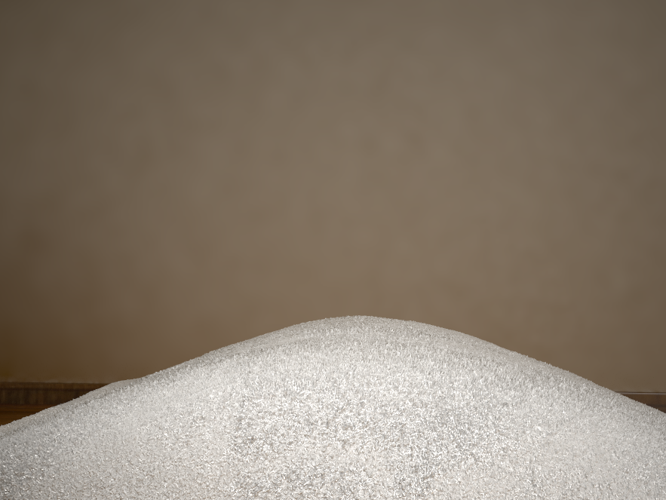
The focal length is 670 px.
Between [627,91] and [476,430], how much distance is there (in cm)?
311

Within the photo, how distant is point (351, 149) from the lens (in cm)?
313

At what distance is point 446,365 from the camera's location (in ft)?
1.35

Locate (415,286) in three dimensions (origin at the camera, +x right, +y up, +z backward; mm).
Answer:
(375, -163, -3080)

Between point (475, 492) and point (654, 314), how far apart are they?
2.99 m

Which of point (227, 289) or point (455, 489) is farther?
point (227, 289)

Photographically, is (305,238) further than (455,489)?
Yes

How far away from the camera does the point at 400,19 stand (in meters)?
3.15

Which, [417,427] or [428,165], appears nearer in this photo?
[417,427]

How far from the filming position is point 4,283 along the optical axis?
10.5ft

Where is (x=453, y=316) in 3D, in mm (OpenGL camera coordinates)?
(546, -298, -3065)

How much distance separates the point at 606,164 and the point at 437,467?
9.83ft

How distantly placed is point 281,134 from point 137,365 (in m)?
1.28

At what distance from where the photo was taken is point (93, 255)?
3.18 meters

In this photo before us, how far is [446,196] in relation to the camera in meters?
3.09

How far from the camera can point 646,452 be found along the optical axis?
14.6 inches

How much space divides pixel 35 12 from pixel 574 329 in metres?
3.02

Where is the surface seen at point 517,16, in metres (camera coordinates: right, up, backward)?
(0.88, 1.11, -3.12)

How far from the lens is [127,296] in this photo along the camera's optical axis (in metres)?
3.16

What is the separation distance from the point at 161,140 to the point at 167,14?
0.64 metres

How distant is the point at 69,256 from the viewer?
3.19 metres
